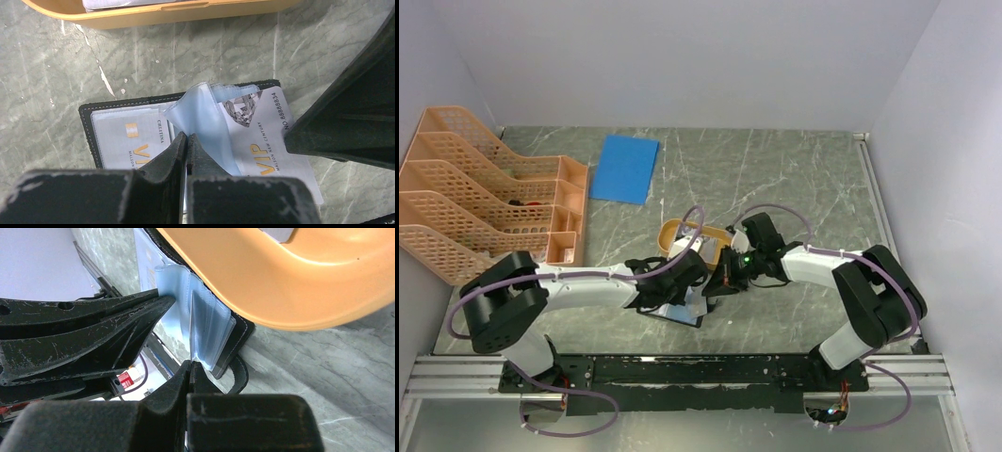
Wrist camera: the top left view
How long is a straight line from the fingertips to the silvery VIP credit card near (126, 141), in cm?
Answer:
Approximately 5.3 centimetres
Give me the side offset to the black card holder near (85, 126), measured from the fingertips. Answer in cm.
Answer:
Left 8.5 centimetres
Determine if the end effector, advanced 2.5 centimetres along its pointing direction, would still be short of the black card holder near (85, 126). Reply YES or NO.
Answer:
NO
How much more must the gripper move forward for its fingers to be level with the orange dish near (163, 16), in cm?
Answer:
Approximately 3.7 centimetres
